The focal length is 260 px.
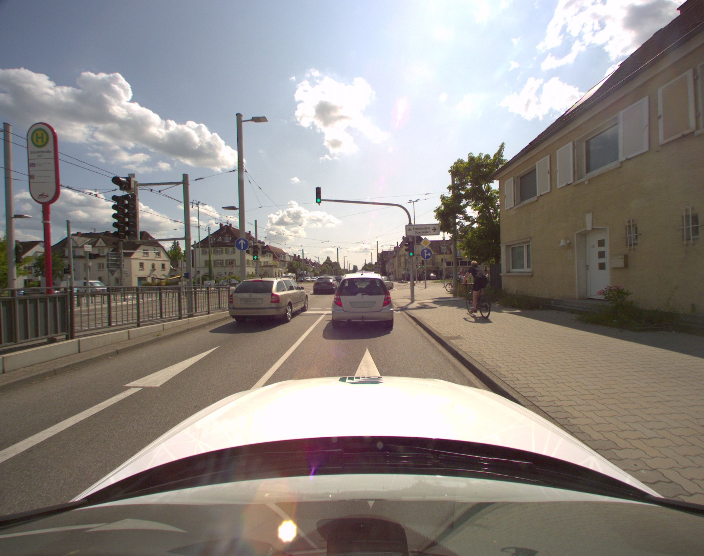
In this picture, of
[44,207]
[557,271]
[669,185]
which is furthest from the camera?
[557,271]

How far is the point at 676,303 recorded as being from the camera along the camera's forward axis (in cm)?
600

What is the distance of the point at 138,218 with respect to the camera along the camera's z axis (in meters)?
8.21

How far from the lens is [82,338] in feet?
16.0

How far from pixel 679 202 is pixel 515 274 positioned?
6.07 meters

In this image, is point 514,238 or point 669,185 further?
point 514,238

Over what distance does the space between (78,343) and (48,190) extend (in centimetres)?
274

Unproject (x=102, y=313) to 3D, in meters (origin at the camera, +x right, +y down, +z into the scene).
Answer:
(-5.23, 0.75, 5.41)

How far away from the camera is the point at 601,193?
768 cm

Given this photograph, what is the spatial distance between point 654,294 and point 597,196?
3086 mm

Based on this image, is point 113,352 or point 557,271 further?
point 557,271

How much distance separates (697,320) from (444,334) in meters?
4.91

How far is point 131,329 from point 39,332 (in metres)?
1.58

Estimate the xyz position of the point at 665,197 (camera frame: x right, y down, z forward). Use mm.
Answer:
(7202, -1814, 6158)

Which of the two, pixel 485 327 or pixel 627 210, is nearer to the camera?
pixel 485 327

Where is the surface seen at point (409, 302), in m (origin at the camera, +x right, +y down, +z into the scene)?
(2.79, 1.35, 13.84)

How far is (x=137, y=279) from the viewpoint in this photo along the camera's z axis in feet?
188

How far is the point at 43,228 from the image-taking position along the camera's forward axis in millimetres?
4577

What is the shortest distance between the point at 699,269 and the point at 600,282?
2.62 metres

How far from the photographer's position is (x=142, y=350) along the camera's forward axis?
17.7 feet

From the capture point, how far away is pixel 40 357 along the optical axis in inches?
167

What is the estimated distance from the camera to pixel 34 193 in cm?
462

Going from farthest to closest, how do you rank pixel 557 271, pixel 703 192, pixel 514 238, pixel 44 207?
pixel 514 238 > pixel 557 271 > pixel 703 192 > pixel 44 207
